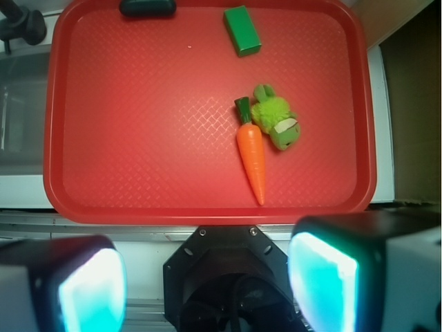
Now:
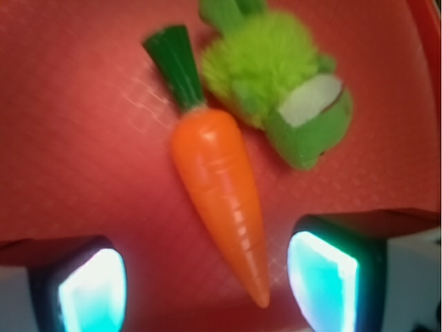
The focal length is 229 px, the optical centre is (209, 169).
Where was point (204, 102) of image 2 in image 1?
[250, 122]
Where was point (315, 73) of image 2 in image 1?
[288, 117]
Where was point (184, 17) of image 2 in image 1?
[248, 95]
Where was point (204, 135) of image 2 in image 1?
[249, 132]
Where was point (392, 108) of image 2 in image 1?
[330, 137]
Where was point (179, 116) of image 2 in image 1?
[240, 126]
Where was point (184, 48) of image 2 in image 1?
[247, 104]
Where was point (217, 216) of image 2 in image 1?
[249, 161]
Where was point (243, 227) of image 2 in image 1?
[257, 166]
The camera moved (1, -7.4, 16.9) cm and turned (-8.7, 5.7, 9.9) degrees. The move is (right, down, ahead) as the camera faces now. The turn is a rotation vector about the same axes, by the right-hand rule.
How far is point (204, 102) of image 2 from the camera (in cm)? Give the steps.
Match in image 1: (250, 122)
Lens distortion: small
With the camera's turn undone = (250, 122) rotated by (8.7, -5.7, -9.9) degrees = (216, 80)
Shift in y = 80 - 102 = -22 px
Pixels from centre = 80 - 169 = -89 px
Depth = (focal length × move down - pixels from centre × move ahead) / shift = (229 × (-7.4) - (-89) × 16.9) / (-22) = (-1694.6 - (-1504.1)) / (-22) = -190.5 / (-22) = 8.7 cm
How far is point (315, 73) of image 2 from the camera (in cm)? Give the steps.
Match in image 1: (288, 117)
Lens distortion: small
With the camera's turn undone = (288, 117) rotated by (8.7, -5.7, -9.9) degrees = (253, 70)
Shift in x = 253 - 315 = -62 px
Pixels from centre = 253 - 209 = 44 px
Depth = (focal length × move right - pixels from centre × move ahead) / shift = (229 × 1 - 44 × 16.9) / (-62) = (229 - 743.6) / (-62) = -514.6 / (-62) = 8.3 cm
